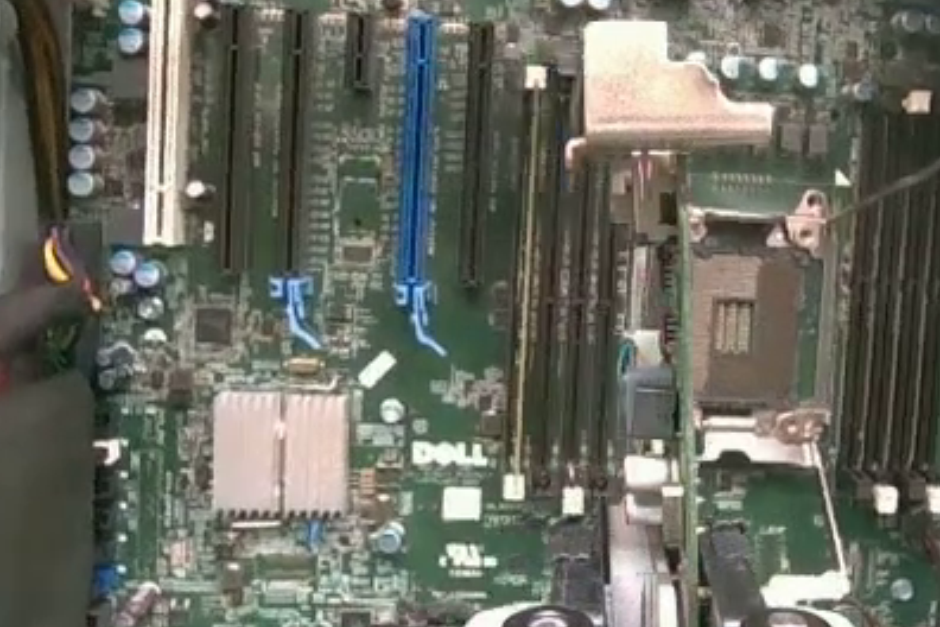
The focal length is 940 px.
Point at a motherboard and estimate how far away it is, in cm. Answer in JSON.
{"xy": [421, 326], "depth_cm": 32.1}
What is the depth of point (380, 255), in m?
0.323
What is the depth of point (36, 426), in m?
0.254
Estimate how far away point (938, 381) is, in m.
0.349
